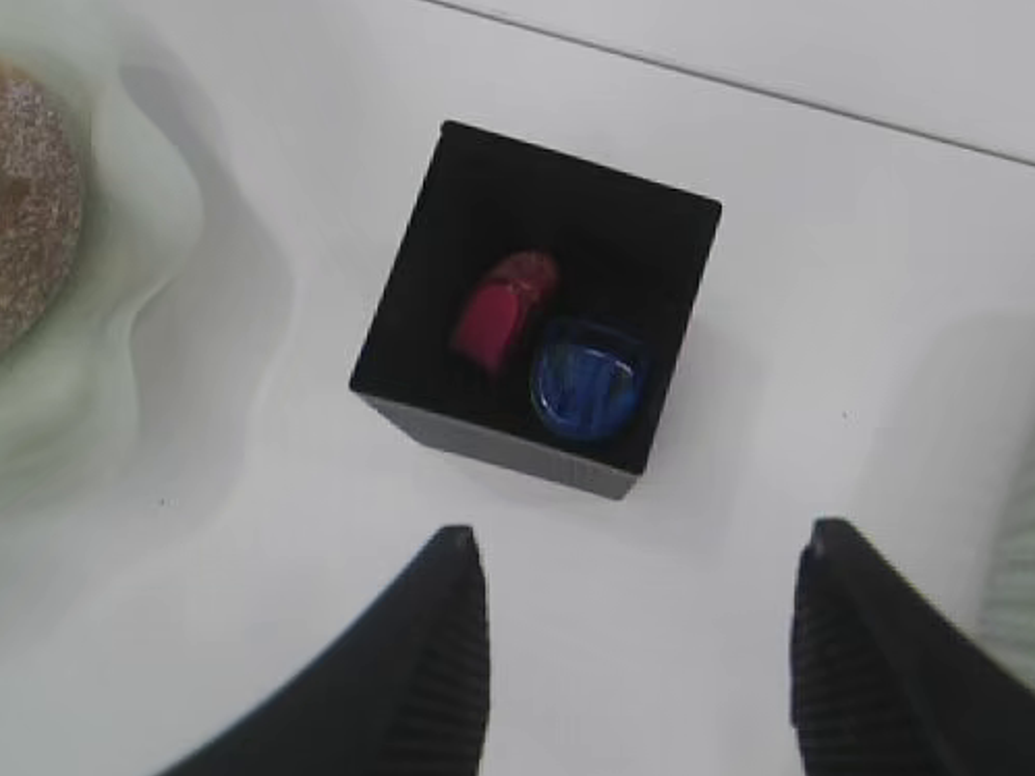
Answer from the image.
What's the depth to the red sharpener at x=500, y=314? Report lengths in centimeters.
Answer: 28.3 centimeters
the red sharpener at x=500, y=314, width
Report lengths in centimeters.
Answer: 1.7 centimeters
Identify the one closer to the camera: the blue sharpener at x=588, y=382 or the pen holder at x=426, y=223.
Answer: the pen holder
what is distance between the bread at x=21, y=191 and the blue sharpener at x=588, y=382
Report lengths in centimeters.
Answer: 17.4 centimeters
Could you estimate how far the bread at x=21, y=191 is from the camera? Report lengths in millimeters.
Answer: 298 millimeters
